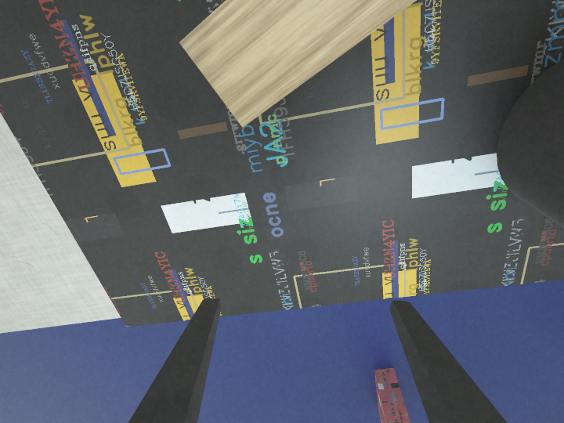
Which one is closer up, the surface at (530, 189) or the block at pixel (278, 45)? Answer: block at pixel (278, 45)
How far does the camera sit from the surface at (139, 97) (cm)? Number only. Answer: 17.0
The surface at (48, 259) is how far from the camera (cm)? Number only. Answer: 22.7
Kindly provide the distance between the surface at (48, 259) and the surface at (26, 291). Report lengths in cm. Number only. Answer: 4.3
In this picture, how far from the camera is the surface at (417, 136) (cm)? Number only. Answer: 17.4
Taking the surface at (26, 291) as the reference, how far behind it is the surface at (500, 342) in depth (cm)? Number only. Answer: 124.8
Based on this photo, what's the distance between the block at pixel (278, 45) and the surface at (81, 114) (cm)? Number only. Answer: 13.0
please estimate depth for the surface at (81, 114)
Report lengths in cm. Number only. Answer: 17.6
